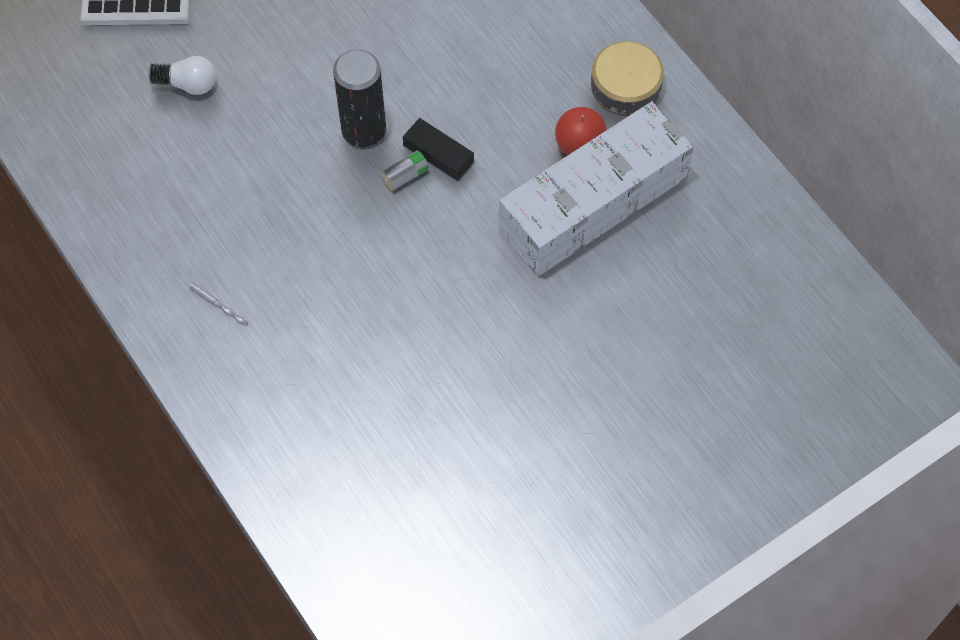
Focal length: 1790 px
Depth estimate for the box @ (594, 188), please. Report lengths in feet. Format: JSON
=> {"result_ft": 6.5}
Estimate the distance between the camera and the point at (681, 156). Report lengths in feet. Format: JSON
=> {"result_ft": 6.6}
In this picture, how far from the camera is the point at (908, 477)? Report lengths in feet. Format: JSON
=> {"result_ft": 4.3}
How far back from the lens is the battery @ (404, 170)? Report lengths in feet. Format: JSON
=> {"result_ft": 6.8}
distance camera the can @ (626, 77)
Report lengths in feet. Format: JSON
=> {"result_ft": 6.9}
how much behind the point at (549, 299) is the point at (742, 113)
Report lengths in feet. Format: JSON
=> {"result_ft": 1.6}
Guess how far the point at (338, 103) is from the lens. Report lengths in feet. Format: JSON
=> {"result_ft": 6.7}
